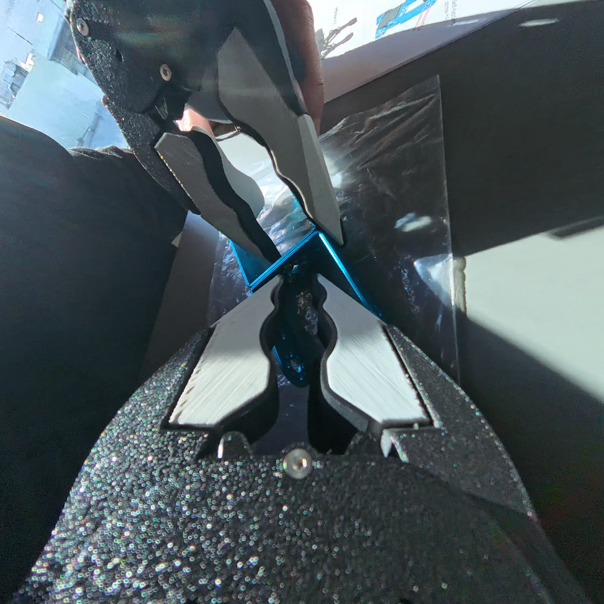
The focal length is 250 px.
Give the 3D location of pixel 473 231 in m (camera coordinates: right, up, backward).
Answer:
(0.079, 0.033, -0.117)

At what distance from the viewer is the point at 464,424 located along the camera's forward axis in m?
0.062

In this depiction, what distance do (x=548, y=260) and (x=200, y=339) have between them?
13.7cm

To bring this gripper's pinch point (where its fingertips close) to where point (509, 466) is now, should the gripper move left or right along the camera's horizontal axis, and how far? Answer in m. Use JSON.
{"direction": "right", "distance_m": 0.046}

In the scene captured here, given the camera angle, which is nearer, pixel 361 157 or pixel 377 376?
pixel 377 376

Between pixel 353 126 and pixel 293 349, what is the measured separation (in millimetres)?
149

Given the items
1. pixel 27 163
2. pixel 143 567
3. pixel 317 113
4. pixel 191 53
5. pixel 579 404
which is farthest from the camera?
pixel 27 163

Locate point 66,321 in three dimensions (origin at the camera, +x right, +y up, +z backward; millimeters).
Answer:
(-203, -17, -218)

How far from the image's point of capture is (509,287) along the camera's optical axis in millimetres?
106

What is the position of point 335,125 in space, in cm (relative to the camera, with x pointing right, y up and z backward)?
(2.3, 12.2, -17.5)

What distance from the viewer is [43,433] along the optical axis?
201 millimetres

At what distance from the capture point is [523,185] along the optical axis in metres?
0.110

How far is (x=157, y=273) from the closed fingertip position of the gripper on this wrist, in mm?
210

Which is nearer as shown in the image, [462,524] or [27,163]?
[462,524]

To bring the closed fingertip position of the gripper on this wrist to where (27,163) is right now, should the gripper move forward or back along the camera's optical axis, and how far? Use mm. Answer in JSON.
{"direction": "forward", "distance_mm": 81}

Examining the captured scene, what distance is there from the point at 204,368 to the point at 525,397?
0.384 feet

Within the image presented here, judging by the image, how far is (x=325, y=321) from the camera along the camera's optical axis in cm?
10.1

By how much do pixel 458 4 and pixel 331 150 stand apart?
99 millimetres

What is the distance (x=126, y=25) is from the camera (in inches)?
4.30

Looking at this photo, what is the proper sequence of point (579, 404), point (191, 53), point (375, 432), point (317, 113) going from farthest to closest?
point (317, 113) > point (191, 53) > point (579, 404) > point (375, 432)

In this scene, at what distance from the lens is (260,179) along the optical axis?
208 mm

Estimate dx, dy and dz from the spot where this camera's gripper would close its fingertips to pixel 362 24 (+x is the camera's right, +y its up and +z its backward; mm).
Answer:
(44, 181, -27)

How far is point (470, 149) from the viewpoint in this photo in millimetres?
125

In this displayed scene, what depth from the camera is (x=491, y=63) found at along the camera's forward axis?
0.128 metres

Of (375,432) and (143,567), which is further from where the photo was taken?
(375,432)

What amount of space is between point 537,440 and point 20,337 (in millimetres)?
319

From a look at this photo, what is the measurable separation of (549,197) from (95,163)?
0.402 m
